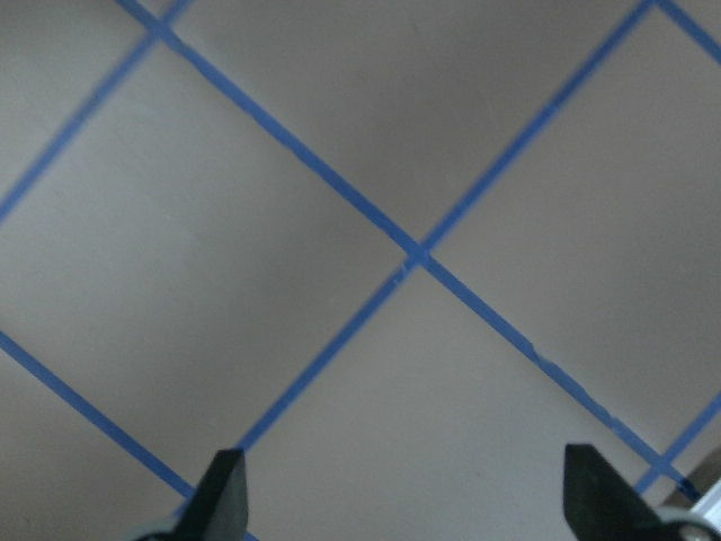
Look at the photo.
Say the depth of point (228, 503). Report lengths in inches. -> 5.0
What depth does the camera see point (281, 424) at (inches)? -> 14.9
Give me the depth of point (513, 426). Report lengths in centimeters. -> 37.8
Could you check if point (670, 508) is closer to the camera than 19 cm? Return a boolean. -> False
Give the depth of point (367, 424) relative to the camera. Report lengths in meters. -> 0.378
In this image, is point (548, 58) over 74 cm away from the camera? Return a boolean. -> False
